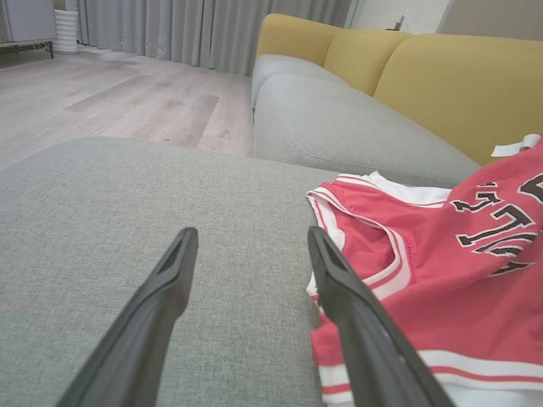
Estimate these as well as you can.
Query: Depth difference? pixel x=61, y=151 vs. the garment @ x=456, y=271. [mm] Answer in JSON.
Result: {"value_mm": 111}
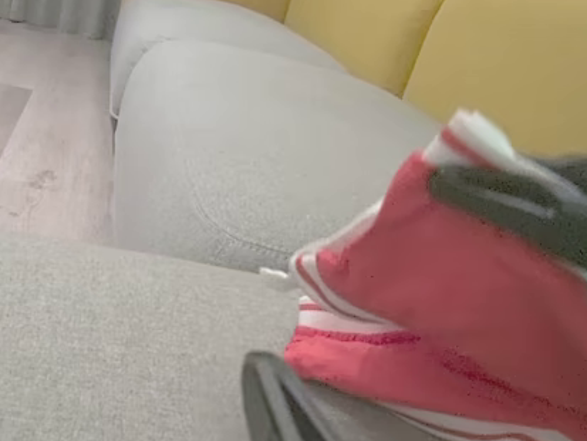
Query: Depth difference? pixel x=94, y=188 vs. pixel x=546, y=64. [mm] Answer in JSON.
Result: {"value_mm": 283}
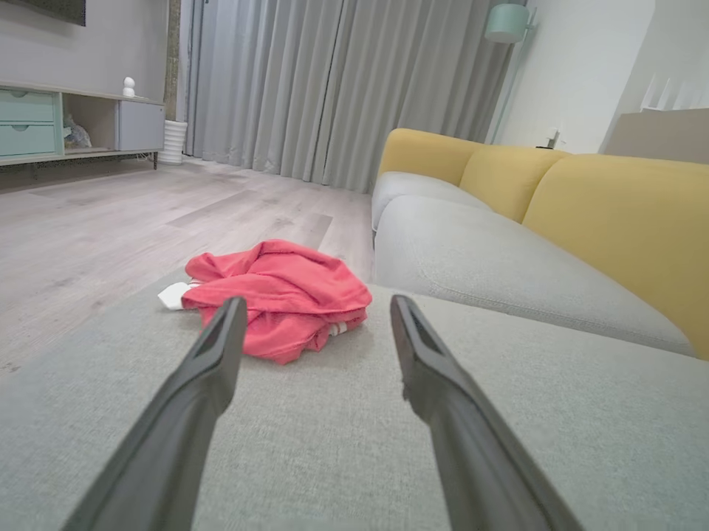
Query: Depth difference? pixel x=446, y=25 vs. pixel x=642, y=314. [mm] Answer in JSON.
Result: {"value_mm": 2475}
